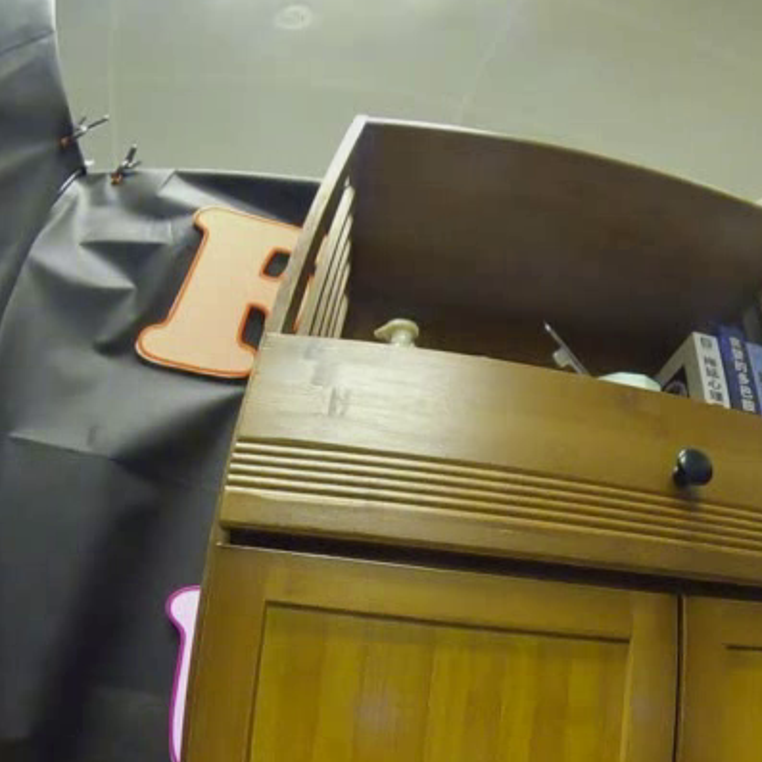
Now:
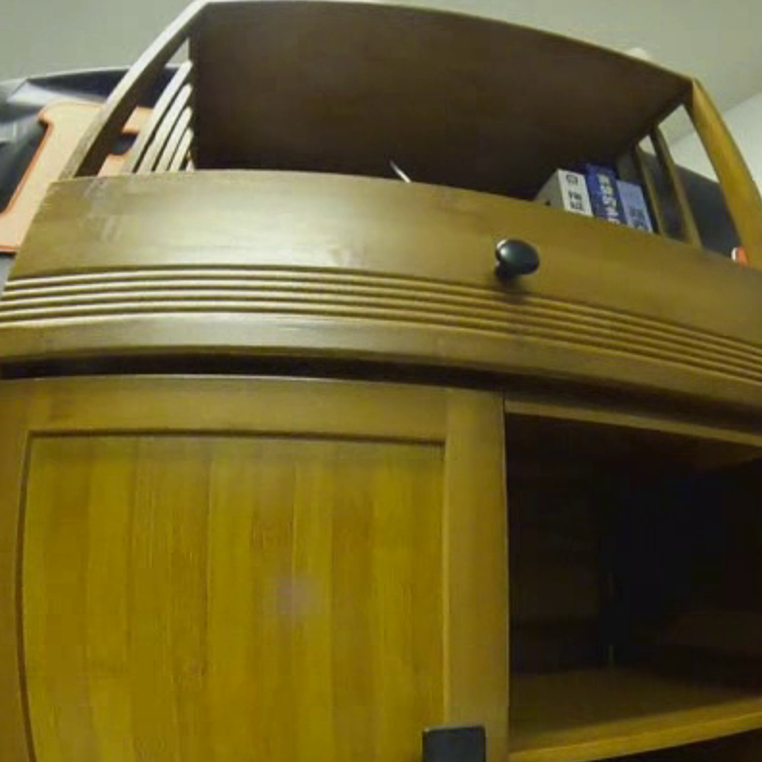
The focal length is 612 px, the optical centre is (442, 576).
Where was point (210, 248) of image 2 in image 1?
[426, 438]
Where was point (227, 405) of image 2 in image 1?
[451, 598]
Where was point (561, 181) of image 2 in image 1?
[696, 345]
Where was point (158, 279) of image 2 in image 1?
[382, 466]
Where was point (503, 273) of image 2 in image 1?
[681, 481]
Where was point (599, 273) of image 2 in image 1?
[757, 474]
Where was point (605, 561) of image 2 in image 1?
hidden
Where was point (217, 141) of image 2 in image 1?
[370, 275]
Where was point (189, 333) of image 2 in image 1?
[417, 527]
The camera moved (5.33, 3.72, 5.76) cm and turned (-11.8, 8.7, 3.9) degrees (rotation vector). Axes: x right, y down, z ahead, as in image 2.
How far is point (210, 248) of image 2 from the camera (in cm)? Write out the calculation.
Match in image 1: (426, 438)
Lens distortion: too large to triangulate
Depth ≈ 25.8 cm
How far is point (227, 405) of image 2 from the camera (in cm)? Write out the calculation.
Match in image 1: (451, 598)
Lens distortion: too large to triangulate
Depth ≈ 26.1 cm
